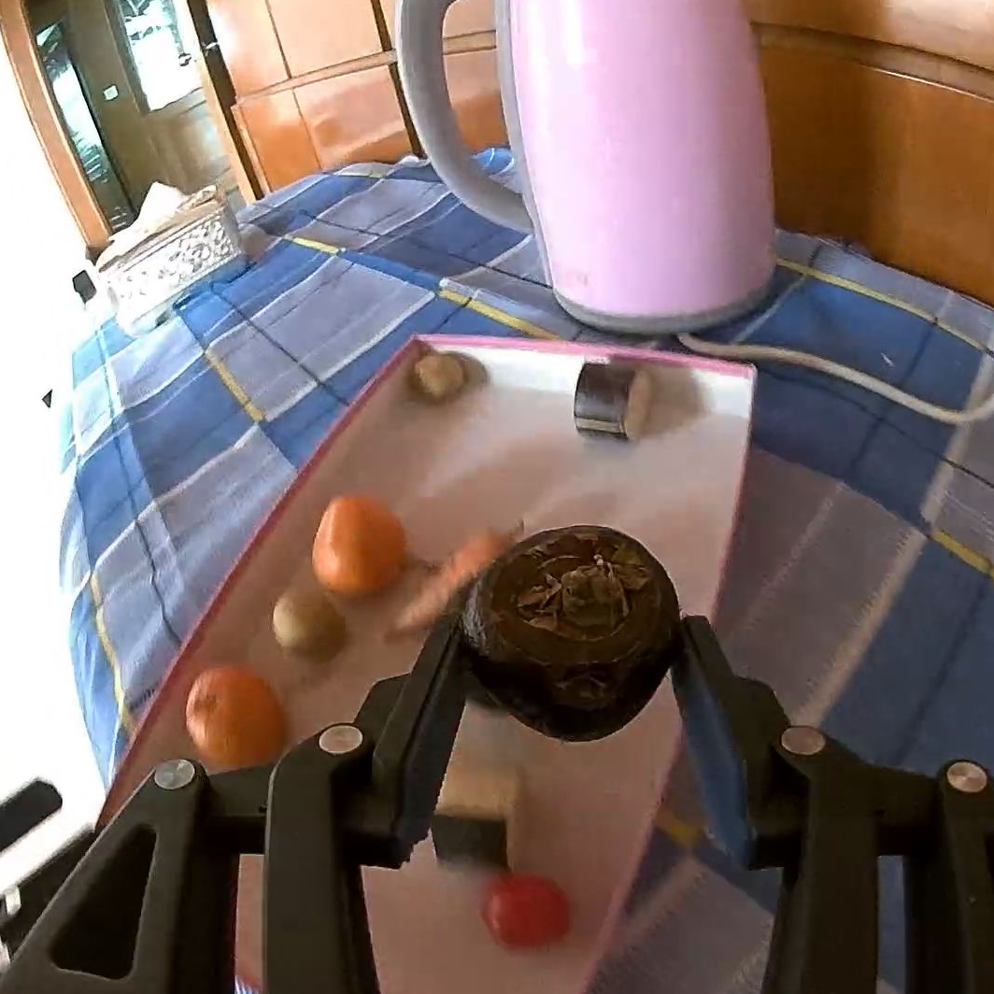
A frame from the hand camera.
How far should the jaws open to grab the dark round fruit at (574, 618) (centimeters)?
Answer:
4.2
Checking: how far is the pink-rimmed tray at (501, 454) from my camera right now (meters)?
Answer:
0.273
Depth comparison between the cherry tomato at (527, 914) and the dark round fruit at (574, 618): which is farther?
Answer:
cherry tomato
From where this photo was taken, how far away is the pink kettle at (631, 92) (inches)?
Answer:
8.8
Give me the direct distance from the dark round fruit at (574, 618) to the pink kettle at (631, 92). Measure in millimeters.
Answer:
239
